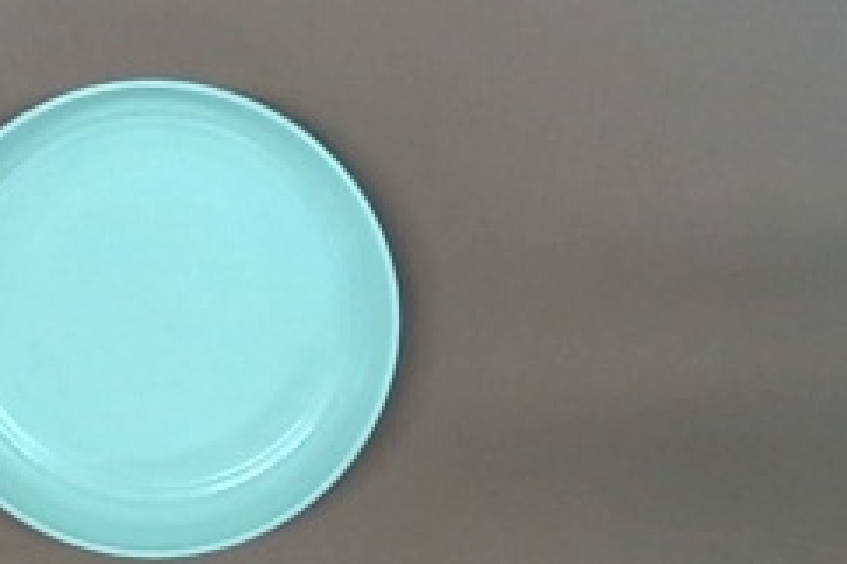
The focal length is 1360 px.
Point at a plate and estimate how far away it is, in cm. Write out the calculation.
Pixel: (155, 292)
Endpoints: (152, 82), (152, 555)
Apparent span = 555 - 82 = 473 px
Physical span ≈ 19.6 cm
Distance = focal length · physical span / apparent span = 1360 · 19.6 / 473 = 56.4 cm
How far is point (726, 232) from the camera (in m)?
0.562
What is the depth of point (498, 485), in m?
0.581
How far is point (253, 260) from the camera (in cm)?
55.9
